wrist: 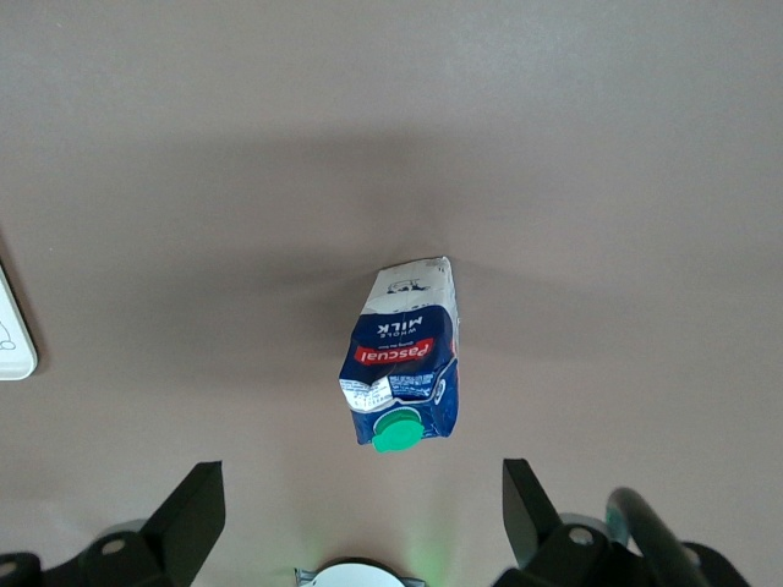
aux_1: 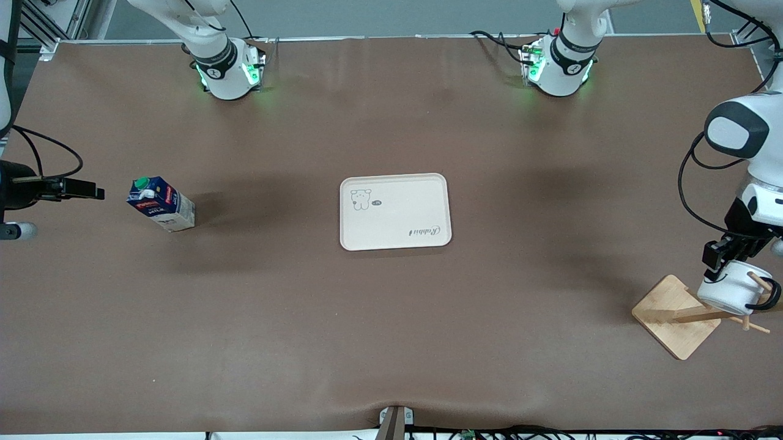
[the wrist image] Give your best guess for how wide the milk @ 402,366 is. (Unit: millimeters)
About 78 mm.
